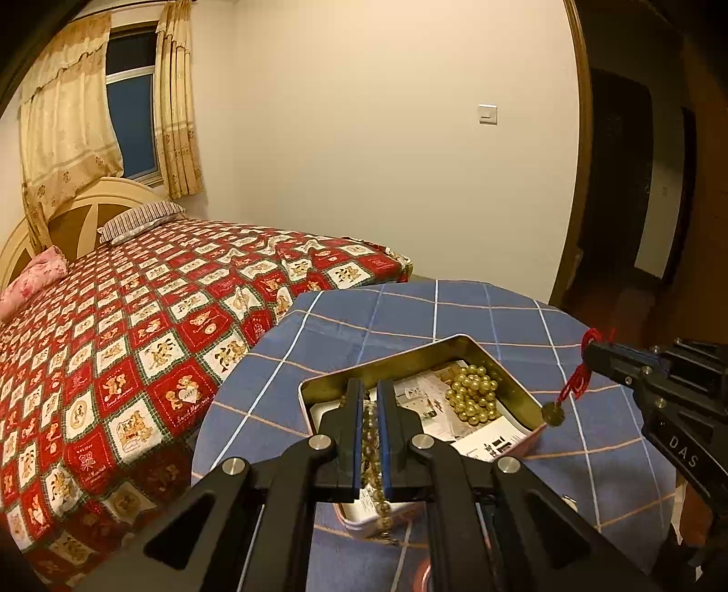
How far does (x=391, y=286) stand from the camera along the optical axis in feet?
1.602

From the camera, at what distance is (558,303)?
1.225 meters

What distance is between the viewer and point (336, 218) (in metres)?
1.787

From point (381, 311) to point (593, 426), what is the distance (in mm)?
343

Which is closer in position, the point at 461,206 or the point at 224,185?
the point at 461,206

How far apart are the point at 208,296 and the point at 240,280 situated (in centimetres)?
7.8

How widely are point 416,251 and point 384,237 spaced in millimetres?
219

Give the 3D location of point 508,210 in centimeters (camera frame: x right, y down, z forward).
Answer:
(68.4, -49.9, 116.3)

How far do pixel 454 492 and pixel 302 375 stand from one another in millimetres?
291

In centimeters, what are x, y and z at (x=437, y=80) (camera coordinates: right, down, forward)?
(35.1, -115.0, 99.0)

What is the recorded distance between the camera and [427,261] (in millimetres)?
1575

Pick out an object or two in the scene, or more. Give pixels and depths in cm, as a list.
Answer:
- wall (364, 159): 145.7 cm

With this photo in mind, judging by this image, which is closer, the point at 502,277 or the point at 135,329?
the point at 135,329

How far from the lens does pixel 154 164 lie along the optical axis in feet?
4.723

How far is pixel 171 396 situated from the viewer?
297 mm

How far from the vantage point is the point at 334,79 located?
125.4 cm

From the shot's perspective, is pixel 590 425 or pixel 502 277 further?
pixel 502 277

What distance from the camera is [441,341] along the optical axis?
31.0 centimetres
